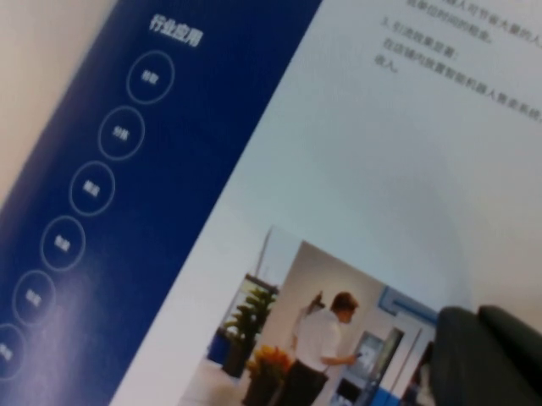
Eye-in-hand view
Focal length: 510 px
**For this image, is pixel x=520, y=326 less than 6 centimetres away from the camera?**
No

**Range to pixel x=429, y=337?**
11.4 centimetres

**So how far away from us is pixel x=538, y=279 in this picture?**
11.0 centimetres

**how far is it pixel x=538, y=279 to pixel x=483, y=375**
3.4 centimetres

**Do you think pixel x=517, y=371 or pixel x=425, y=364 is closer to the camera?**
Pixel x=517, y=371

**What's the camera's distance to pixel x=483, y=375?**
8.7 centimetres

**distance from camera to pixel x=489, y=326?**
10.7 centimetres

